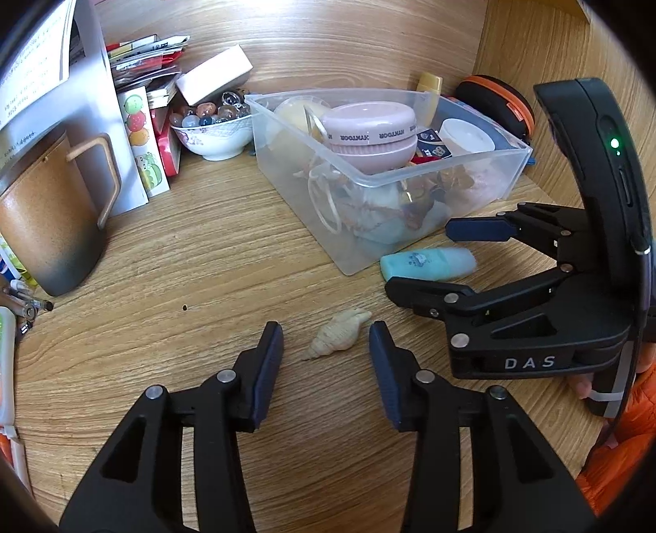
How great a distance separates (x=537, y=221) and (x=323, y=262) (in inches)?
5.79

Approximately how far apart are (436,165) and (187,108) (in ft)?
0.723

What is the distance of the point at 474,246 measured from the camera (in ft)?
0.614

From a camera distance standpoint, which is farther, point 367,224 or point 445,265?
point 445,265

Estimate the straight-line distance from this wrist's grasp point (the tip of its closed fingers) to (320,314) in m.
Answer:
0.014

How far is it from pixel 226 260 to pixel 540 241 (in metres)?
0.202

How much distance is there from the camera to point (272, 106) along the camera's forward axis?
0.599ft

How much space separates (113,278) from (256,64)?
0.895 ft

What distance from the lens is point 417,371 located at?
0.081m

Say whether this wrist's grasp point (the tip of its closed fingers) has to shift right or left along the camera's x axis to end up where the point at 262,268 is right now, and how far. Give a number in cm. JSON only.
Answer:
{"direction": "left", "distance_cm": 4.1}

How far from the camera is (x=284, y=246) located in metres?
0.167

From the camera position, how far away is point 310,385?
0.371ft

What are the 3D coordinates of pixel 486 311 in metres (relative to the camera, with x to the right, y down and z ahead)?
(0.068, 0.018, 0.095)

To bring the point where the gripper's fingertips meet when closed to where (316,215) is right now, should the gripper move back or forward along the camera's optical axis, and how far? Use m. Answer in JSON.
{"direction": "forward", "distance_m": 0.024}

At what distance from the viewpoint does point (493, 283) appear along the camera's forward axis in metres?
0.164

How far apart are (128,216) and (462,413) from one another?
0.263 metres

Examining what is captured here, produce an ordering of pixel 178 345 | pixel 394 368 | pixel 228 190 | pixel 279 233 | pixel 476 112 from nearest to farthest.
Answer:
1. pixel 394 368
2. pixel 178 345
3. pixel 279 233
4. pixel 228 190
5. pixel 476 112

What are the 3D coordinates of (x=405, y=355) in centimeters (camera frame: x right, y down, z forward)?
(2.9, 3.3, 9.1)

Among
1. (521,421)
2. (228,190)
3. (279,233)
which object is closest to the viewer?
(521,421)

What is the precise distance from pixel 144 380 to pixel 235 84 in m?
0.263

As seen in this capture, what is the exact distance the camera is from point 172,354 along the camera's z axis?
0.112 m

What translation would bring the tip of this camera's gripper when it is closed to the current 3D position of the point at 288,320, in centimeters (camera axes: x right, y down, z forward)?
(-2.1, -0.8, 0.4)

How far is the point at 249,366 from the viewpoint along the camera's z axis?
85 millimetres

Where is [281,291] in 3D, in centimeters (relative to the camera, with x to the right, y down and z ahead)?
(-2.7, 1.2, 14.5)

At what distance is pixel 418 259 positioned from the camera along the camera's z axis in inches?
6.05

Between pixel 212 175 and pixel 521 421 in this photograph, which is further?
pixel 212 175
